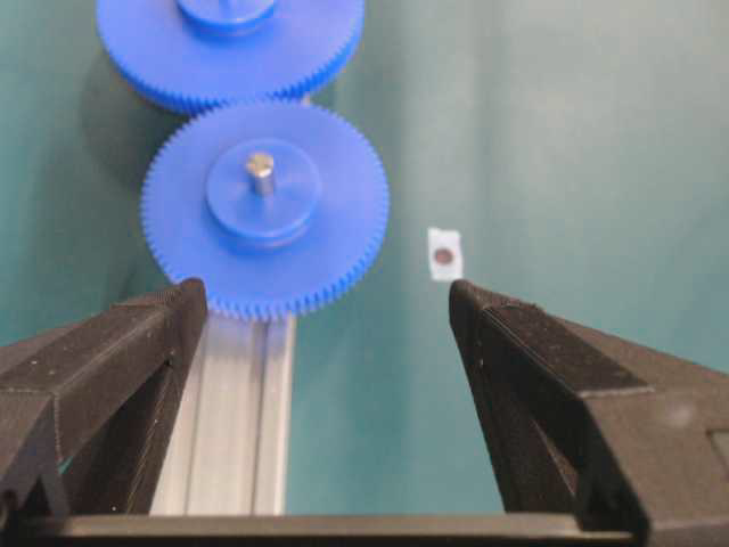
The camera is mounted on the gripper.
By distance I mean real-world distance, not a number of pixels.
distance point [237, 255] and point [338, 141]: About 8.1 centimeters apart.
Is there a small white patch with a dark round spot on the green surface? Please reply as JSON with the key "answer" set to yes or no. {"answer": "yes"}
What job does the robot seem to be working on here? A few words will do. Assembling blue gears
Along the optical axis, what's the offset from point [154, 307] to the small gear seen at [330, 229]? The gap is 21.7 centimeters.
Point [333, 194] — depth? Depth: 36.0 centimeters.
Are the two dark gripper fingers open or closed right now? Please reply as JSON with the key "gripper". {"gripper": "open"}
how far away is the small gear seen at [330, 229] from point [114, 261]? It's about 13.5 centimeters.
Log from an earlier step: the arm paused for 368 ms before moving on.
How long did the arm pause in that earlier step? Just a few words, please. 368 ms
